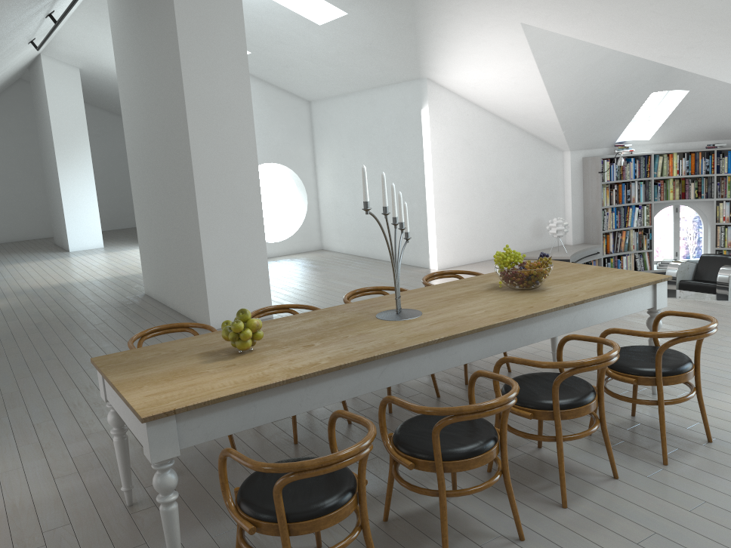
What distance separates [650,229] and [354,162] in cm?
486

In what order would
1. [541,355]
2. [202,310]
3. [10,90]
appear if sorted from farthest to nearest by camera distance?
[10,90]
[202,310]
[541,355]

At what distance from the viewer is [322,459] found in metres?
2.26

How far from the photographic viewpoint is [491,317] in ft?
11.8

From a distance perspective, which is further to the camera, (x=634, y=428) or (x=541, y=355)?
(x=541, y=355)

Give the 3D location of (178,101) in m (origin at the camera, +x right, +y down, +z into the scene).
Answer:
(-1.88, -1.74, 6.71)

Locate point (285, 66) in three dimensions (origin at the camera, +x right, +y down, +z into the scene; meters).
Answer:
(-1.20, -3.14, 10.03)

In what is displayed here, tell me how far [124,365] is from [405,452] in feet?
4.63

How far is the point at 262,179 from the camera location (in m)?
18.7

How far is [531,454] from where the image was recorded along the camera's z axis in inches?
148

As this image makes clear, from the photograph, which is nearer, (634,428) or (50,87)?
(634,428)

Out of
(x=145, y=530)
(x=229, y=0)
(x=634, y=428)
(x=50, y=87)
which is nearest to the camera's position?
(x=145, y=530)

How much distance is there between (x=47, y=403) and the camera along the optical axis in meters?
5.16

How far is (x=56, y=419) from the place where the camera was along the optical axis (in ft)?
15.8

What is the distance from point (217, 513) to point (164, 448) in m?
0.90

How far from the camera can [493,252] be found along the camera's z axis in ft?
32.3

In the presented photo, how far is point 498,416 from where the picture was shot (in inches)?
138

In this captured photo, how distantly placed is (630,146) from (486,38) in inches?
183

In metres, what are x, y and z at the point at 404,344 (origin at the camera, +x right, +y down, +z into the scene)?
(0.19, 0.34, 3.24)

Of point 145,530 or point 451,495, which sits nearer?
point 451,495

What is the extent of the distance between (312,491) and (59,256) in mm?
12940

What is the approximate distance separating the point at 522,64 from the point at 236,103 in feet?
10.7

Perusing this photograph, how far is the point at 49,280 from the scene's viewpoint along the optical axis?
1091 centimetres
